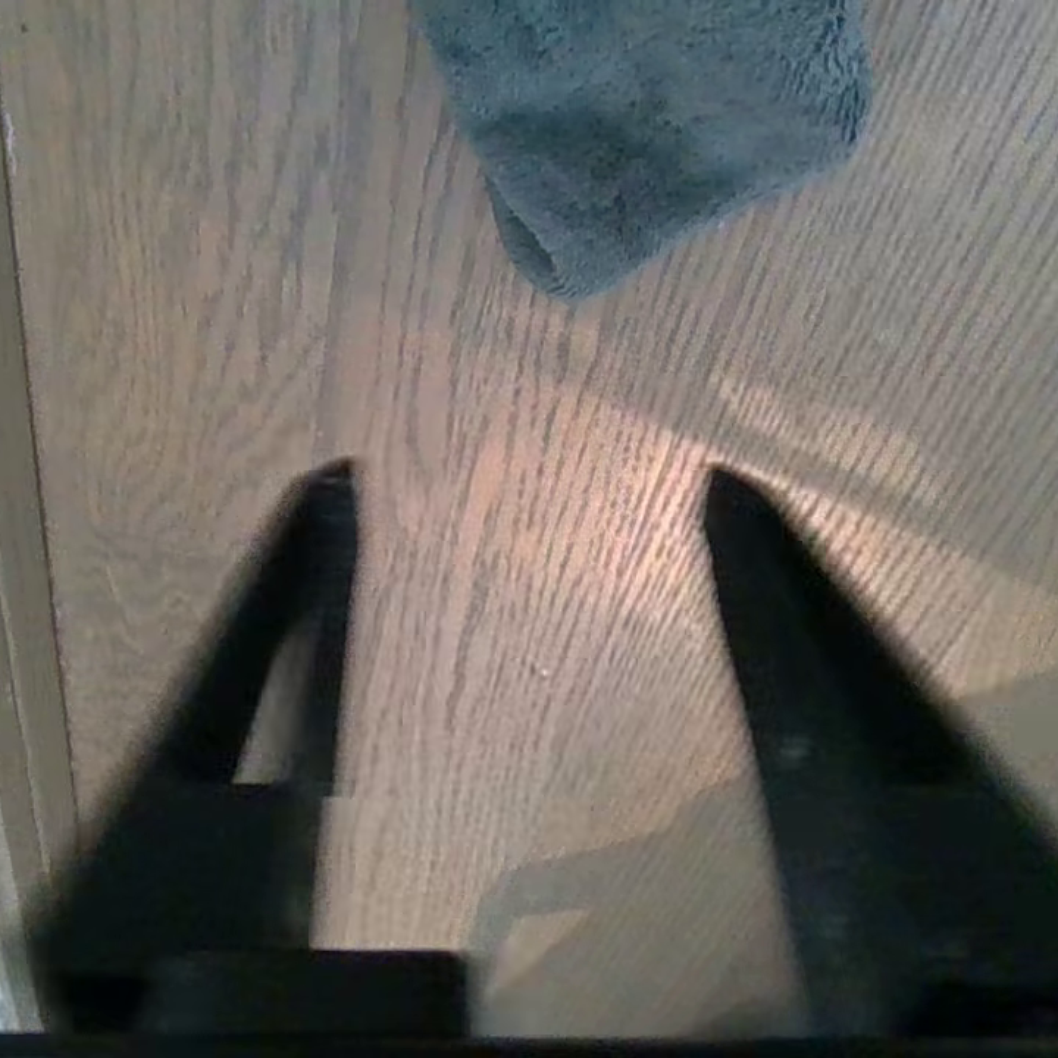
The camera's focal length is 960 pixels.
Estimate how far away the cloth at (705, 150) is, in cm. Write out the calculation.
Physical size ≈ 10.8 cm
Opposite edges: (472, 150), (853, 150)
Size in pixels = 853 - 472 = 381 px
Depth = focal length * physical size / size in pixels = 960 * 10.8 / 381 = 27.2 cm
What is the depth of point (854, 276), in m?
0.30
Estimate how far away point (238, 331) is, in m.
0.36
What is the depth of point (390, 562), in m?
0.41
